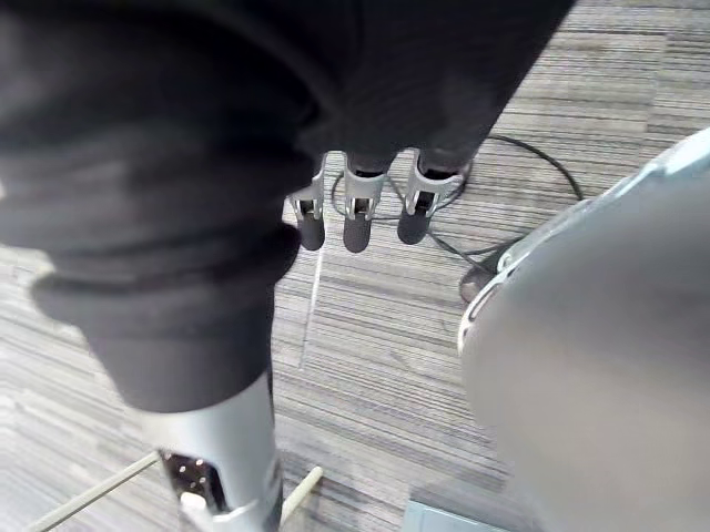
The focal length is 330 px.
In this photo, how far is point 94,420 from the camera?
91.0 centimetres

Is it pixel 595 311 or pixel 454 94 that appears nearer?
pixel 454 94

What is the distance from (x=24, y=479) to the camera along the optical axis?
103.3cm

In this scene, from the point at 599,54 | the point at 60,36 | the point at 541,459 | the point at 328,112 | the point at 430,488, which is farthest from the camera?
the point at 430,488

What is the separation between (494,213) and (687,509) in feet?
1.698

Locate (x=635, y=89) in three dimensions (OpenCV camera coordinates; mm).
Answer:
(437, -290, 498)

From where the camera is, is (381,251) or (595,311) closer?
(595,311)

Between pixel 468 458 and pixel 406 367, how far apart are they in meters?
0.191

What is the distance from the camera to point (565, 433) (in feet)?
0.455

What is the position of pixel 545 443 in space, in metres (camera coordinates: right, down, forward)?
(0.087, 0.072, 0.146)

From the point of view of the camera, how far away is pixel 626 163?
1.663ft

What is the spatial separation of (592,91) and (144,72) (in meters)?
0.681

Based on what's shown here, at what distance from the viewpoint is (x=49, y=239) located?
0.047m

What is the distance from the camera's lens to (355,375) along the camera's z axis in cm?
66.3

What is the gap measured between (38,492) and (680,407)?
1.544 m

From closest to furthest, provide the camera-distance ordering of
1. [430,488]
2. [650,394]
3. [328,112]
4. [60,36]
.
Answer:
[60,36] < [328,112] < [650,394] < [430,488]

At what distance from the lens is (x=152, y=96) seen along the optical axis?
0.040 meters

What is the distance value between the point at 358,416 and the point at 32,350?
1012 mm

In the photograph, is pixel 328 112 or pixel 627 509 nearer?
pixel 328 112

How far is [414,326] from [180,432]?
583 millimetres

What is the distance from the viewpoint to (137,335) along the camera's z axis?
53 millimetres

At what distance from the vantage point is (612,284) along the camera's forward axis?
136 millimetres

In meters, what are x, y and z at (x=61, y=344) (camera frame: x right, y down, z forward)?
(-0.809, 0.182, 0.937)
